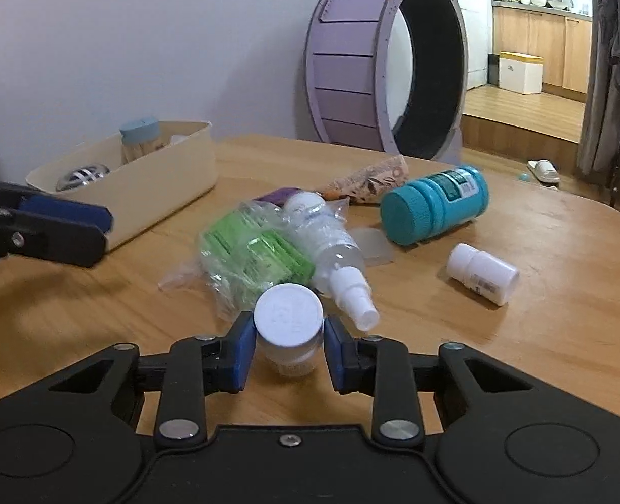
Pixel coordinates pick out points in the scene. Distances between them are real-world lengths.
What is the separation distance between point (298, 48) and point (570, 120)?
1.777m

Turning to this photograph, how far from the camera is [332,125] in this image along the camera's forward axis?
1.183 meters

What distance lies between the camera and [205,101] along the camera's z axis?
100.8 cm

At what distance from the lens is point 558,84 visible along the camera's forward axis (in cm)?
239.5

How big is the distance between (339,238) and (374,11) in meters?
0.980

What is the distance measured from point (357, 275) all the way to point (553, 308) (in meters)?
0.139

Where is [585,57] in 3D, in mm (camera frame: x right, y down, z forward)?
(2249, -1501, 2095)

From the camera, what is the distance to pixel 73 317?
9.19 inches

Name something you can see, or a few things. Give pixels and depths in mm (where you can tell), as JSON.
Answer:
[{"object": "white cap", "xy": [289, 316], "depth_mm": 141}, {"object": "purple wheel", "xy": [386, 59]}, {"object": "spray bottle", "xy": [341, 260], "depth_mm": 228}, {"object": "small white bottle", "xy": [482, 273], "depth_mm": 220}, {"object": "teal bottle", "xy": [434, 205], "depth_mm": 265}]

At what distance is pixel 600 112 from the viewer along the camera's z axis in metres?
1.226

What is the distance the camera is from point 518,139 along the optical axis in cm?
170.3

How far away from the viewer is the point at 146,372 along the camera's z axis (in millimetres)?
94

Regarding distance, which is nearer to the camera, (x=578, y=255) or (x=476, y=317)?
(x=476, y=317)

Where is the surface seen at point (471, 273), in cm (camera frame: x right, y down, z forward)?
(10.4, 1.5, 22.6)

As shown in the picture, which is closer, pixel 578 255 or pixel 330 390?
pixel 330 390

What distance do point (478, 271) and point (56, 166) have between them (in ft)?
1.351

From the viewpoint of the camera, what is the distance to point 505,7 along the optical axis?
2.393m

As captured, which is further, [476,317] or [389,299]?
[389,299]
